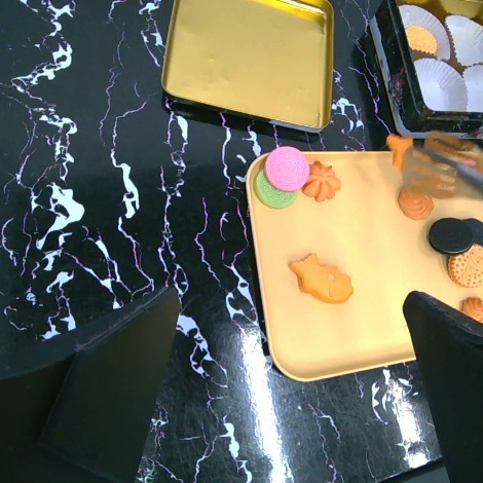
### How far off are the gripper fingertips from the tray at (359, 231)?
27.8 cm

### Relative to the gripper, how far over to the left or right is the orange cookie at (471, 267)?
18.7 cm to the right

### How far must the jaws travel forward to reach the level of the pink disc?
23.2 cm

